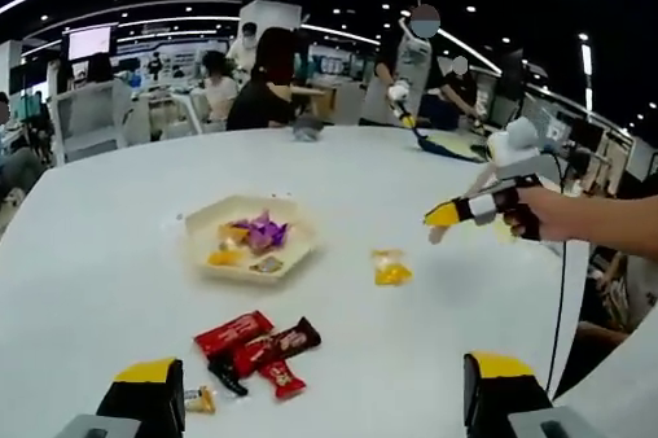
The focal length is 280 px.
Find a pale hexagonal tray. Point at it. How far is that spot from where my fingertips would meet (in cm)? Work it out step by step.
Where the fingertips would meet: at (313, 337), depth ≈ 12.4 cm
Pale hexagonal tray: at (298, 253), depth ≈ 40.3 cm
Ahead = object depth - fingertip depth = 40.3 - 12.4 = 27.9 cm
Right of the fingertips ≈ -2.7 cm
Down from the fingertips ≈ -1.8 cm
Total distance = √(ahead² + right² + down²) = √(27.9² + (-2.7)² + (-1.8)²) = 28.1 cm
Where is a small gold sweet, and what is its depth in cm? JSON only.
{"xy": [201, 399], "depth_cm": 20.1}
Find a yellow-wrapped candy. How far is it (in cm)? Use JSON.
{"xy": [391, 267], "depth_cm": 38.8}
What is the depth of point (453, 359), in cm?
27.4
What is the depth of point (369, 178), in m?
0.712
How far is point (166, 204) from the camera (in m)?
0.492
